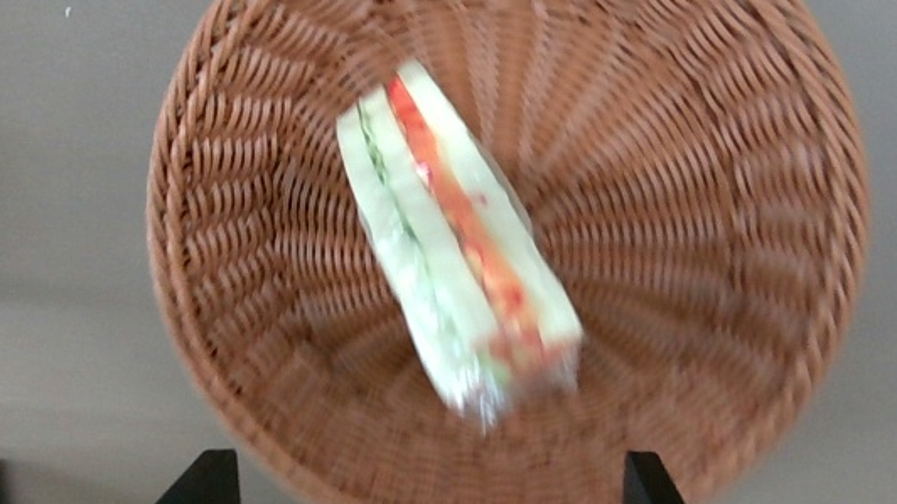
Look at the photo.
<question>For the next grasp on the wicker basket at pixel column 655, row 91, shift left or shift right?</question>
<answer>right</answer>
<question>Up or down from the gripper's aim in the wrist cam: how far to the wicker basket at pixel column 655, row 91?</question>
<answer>10.1 centimetres up</answer>
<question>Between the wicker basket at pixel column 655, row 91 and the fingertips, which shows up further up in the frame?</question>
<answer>the wicker basket at pixel column 655, row 91</answer>
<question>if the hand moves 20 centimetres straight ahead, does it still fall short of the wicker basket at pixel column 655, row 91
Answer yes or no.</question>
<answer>no</answer>
